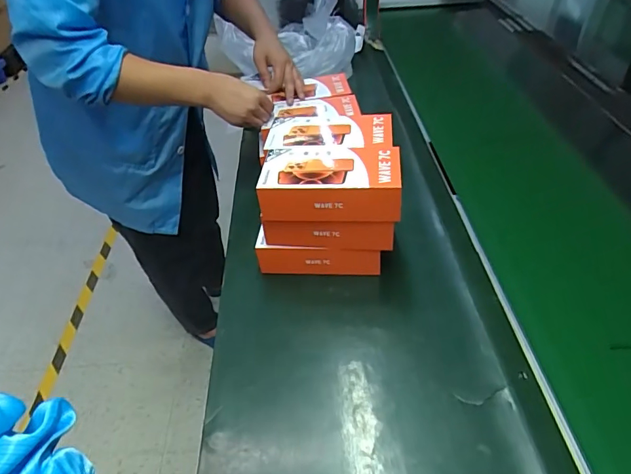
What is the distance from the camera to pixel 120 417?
4.321 feet

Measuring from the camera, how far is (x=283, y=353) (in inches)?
22.75

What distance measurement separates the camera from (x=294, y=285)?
2.208ft

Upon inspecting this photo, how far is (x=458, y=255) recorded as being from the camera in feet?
2.208

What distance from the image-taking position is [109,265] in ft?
5.873

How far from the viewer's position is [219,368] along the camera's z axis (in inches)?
22.34

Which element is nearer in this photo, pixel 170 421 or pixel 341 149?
pixel 341 149

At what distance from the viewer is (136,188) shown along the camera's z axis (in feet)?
3.310

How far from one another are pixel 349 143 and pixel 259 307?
26.8cm

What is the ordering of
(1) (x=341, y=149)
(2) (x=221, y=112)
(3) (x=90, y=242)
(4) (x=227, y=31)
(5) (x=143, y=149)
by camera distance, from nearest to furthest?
(1) (x=341, y=149) < (2) (x=221, y=112) < (5) (x=143, y=149) < (4) (x=227, y=31) < (3) (x=90, y=242)

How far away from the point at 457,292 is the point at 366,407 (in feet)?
0.716

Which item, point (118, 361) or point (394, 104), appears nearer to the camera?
point (394, 104)

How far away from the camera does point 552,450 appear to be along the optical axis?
0.460 metres

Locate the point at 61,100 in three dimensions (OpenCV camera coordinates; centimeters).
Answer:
(-51.3, -27.6, 89.8)

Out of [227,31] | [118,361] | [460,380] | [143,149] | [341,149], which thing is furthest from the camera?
[118,361]

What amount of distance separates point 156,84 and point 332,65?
1.735ft

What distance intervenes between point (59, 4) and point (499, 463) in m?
0.809

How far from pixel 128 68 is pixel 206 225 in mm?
713

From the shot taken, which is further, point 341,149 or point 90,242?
point 90,242

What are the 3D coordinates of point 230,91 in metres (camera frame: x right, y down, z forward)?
(-0.145, -0.249, 0.758)

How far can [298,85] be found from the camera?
892mm

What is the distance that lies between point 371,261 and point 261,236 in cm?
16.4

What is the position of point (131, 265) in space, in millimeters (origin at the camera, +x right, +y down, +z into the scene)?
(-731, 112, 1759)
